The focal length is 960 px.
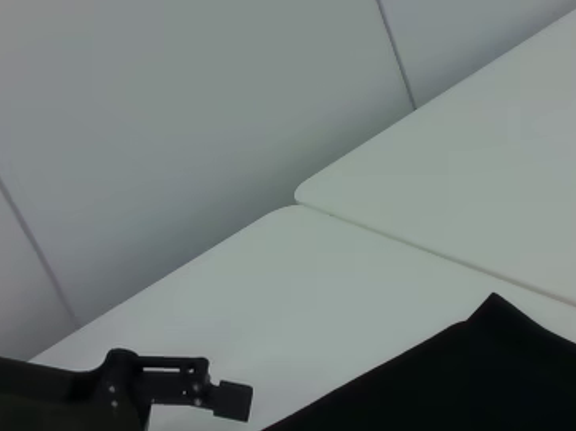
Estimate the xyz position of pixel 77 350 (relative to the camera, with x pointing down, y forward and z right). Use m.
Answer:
(0.108, 0.777, -0.169)

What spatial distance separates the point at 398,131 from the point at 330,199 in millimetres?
120

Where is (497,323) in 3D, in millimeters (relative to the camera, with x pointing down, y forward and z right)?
(66, 592, 127)

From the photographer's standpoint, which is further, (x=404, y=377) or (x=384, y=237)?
(x=384, y=237)

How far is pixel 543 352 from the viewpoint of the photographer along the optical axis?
0.55m

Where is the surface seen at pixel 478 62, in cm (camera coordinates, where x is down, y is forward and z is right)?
(-15.8, 99.5, 19.6)

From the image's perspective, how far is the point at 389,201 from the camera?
79.5 centimetres

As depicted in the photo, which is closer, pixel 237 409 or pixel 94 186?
pixel 237 409

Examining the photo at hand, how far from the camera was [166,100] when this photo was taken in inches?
33.77

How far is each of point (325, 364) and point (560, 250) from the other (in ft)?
0.57

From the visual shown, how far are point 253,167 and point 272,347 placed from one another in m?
0.28

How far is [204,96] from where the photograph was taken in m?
0.87

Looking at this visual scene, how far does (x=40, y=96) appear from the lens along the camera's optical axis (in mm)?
808

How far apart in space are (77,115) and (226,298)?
0.700ft

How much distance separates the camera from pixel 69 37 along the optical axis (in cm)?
80.5

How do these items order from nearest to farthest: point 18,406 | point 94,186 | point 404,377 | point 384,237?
point 18,406 < point 404,377 < point 384,237 < point 94,186

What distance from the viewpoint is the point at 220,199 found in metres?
0.91

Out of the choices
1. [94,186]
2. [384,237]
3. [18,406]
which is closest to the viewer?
[18,406]

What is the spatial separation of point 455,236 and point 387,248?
53 mm

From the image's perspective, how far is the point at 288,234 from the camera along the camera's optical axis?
81.4 centimetres

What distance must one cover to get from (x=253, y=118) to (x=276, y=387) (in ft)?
1.12

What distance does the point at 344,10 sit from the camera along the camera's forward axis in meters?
0.91

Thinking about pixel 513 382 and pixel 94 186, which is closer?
pixel 513 382
